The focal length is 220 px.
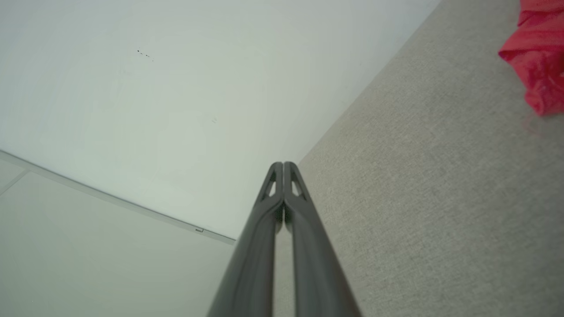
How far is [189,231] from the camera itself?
1101 millimetres

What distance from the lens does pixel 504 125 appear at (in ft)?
0.529

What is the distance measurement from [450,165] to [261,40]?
1.689ft

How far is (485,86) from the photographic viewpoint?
0.188 m

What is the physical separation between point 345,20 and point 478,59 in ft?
1.239

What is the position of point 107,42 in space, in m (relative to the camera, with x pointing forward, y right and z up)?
(0.572, -0.478, 0.314)

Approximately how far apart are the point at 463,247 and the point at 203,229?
3.659 ft

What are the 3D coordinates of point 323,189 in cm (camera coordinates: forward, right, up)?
(35.6, 7.0, -5.6)

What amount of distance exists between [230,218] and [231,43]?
0.749m

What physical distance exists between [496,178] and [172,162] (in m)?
0.884

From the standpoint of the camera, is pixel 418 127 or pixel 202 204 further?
pixel 202 204

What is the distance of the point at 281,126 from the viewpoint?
2.265 feet

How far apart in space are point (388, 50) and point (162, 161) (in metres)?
0.836

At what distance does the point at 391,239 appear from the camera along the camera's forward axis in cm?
20.4

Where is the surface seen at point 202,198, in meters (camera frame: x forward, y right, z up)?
(0.935, -0.342, -0.185)

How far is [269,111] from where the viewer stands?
0.664m

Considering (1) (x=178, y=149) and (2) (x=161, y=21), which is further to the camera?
(1) (x=178, y=149)

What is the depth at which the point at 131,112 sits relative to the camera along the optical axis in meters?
0.702

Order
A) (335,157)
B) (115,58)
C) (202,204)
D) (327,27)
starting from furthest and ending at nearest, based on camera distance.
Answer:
(202,204) → (115,58) → (327,27) → (335,157)

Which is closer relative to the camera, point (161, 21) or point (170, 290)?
point (161, 21)

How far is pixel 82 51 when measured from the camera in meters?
0.590

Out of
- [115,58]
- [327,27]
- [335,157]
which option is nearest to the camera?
[335,157]

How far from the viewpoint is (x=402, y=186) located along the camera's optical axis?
0.219 m
